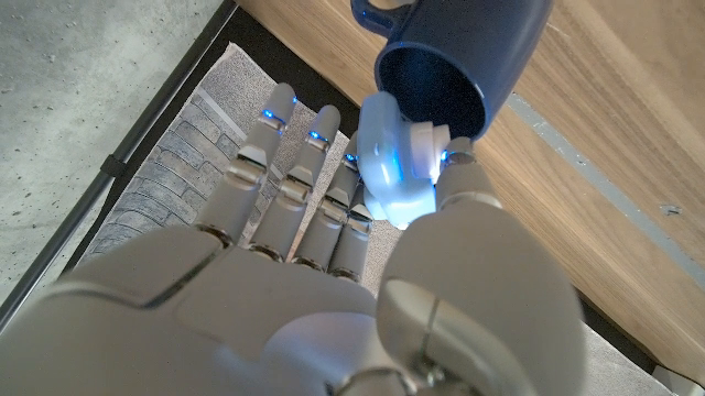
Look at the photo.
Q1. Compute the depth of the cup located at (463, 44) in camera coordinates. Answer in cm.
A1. 12.3

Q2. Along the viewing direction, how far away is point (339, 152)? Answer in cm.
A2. 42.0

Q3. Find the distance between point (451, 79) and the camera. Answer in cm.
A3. 18.1

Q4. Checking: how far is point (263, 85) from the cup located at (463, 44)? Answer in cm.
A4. 35.5

